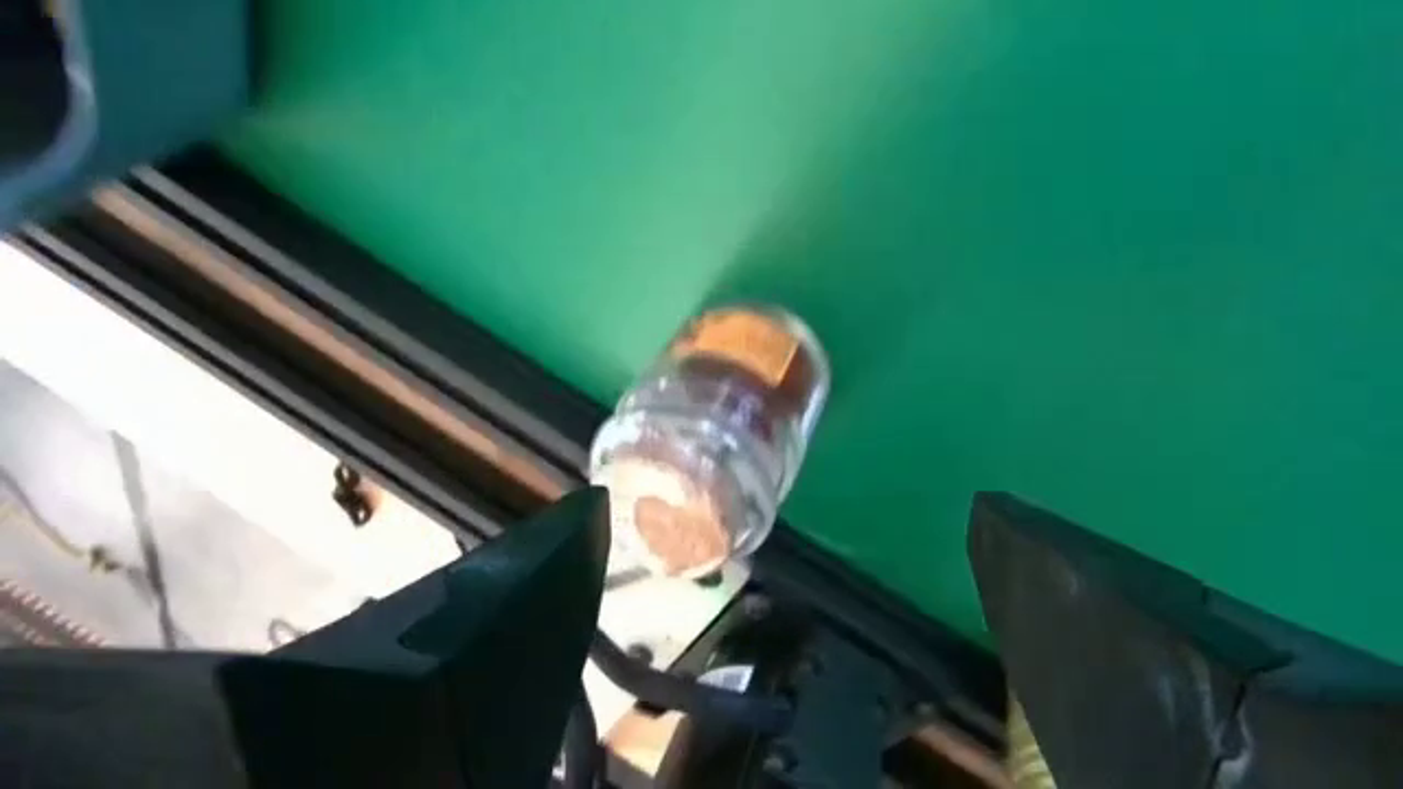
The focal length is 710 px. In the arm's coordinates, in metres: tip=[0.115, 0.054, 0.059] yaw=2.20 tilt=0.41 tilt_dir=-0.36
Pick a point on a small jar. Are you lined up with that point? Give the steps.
Small jar: pixel (698, 448)
Going straight down, the gripper lands at: (859, 326)
Error right in the picture ≈ -0.020 m
Error up in the picture ≈ -0.003 m
Picture right, in the arm's axes = (cos(yaw), sin(yaw)) = (cos(2.20), sin(2.20)) = (-0.589, 0.808)
Picture up, in the arm's axes = (-sin(yaw), cos(yaw)) = (-0.808, -0.589)
Move = error right × picture right + error up × picture up = -0.020 × (-0.589, 0.808) + (-0.003) × (-0.808, -0.589) = (0.014, -0.014) m
Target = tip + move = (0.115, 0.054) + (0.014, -0.014) = (0.129, 0.040) m
Length of the move = √(0.014² + (-0.014)²) = 0.01980 m
Lined up (within 0.02 m)? 0.01980 < 0.02, so yes
